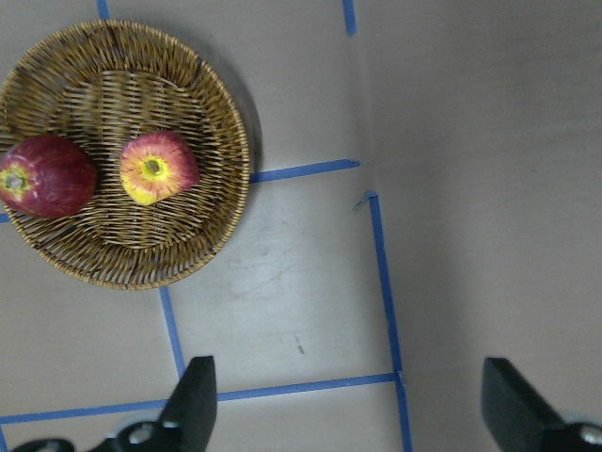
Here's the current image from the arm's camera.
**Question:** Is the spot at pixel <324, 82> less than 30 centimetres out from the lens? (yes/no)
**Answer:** no

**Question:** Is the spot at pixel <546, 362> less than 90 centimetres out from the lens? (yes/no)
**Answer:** yes

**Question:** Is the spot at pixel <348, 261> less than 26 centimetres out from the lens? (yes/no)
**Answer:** no

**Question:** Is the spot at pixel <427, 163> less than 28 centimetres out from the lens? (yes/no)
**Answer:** no

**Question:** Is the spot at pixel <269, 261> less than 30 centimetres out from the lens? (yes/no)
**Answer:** no

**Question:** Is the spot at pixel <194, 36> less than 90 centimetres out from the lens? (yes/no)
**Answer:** yes

